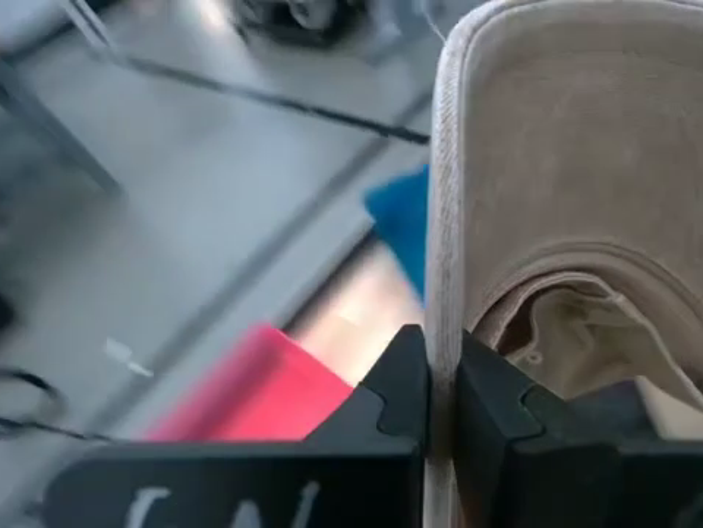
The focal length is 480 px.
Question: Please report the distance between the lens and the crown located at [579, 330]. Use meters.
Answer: 0.17

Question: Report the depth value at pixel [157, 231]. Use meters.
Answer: 2.32

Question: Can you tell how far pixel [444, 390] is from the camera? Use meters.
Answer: 0.08

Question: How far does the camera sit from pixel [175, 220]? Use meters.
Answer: 2.33

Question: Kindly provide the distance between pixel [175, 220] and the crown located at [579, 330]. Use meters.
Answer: 2.36

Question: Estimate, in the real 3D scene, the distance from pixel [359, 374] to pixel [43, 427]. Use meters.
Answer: 1.71

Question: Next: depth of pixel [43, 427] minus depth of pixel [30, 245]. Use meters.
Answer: -0.77

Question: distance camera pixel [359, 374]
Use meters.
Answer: 0.52

